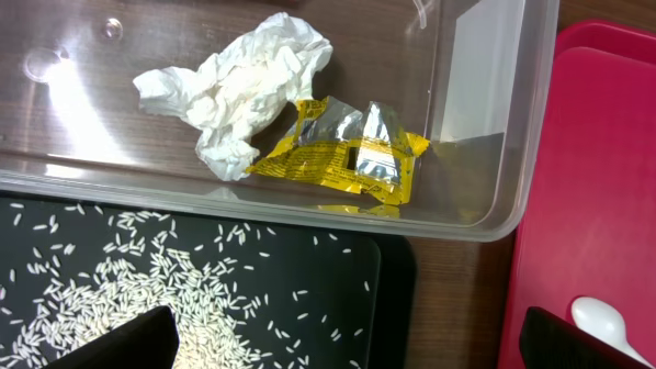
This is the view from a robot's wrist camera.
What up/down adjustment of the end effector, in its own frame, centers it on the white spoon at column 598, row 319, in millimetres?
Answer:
In the tool frame, the vertical correction needed to align with the white spoon at column 598, row 319 is 130 millimetres down.
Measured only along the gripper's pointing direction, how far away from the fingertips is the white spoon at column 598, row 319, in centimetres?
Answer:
13.2 centimetres forward.
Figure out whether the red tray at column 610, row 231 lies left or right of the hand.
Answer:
Hmm, right.
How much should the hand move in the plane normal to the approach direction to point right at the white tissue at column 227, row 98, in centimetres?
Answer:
Move the gripper 6.7 centimetres to the left and 3.6 centimetres up.
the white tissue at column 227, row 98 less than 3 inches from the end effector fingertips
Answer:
No.
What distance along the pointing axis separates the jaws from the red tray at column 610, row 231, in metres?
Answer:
0.170 metres or so.
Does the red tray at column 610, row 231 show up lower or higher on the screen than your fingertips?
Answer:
In the frame, the red tray at column 610, row 231 appears higher than the fingertips.
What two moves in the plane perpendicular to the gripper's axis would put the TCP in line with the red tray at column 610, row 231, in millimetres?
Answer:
To center the red tray at column 610, row 231 on the tool axis, the gripper moves 206 millimetres to the right and 74 millimetres down.
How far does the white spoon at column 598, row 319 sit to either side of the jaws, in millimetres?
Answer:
Roughly 190 millimetres to the right.
